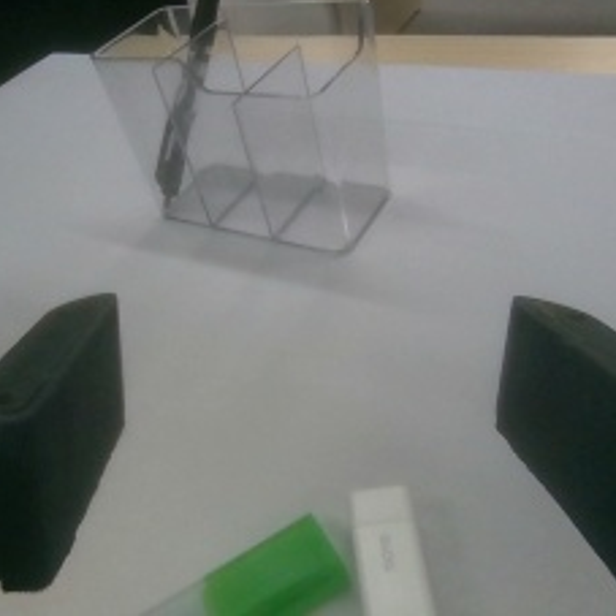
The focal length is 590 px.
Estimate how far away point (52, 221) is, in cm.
38.6
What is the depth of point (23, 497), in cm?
6.6
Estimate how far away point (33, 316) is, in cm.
31.9
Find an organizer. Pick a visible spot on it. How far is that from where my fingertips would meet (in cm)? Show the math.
Where the fingertips would meet: at (303, 325), depth ≈ 11.2 cm
Organizer: at (267, 128), depth ≈ 25.9 cm
Forward = object depth − fingertip depth = 25.9 − 11.2 = 14.7 cm
Right of the fingertips ≈ -0.4 cm
Down from the fingertips ≈ -7.8 cm
Total distance = √(forward² + right² + down²) = √(14.7² + (-0.4)² + (-7.8)²) = 16.6 cm
